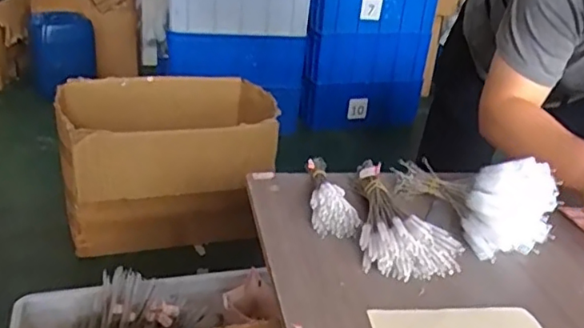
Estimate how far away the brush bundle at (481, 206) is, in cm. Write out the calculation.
Edges: (394, 191), (558, 189)
True size ≈ 23.1 cm
Apparent size = √((558 − 394)² + (191 − 189)²) = 164 px
Focal length ≈ 590 px
Depth = focal length × true size / apparent size = 590 × 23.1 / 164 = 83.1 cm
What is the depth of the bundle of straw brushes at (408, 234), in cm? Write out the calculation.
Edges: (358, 168), (460, 271)
True size ≈ 19.4 cm
Apparent size = √((460 − 358)² + (271 − 168)²) = 145 px
Depth = focal length × true size / apparent size = 590 × 19.4 / 145 = 78.9 cm
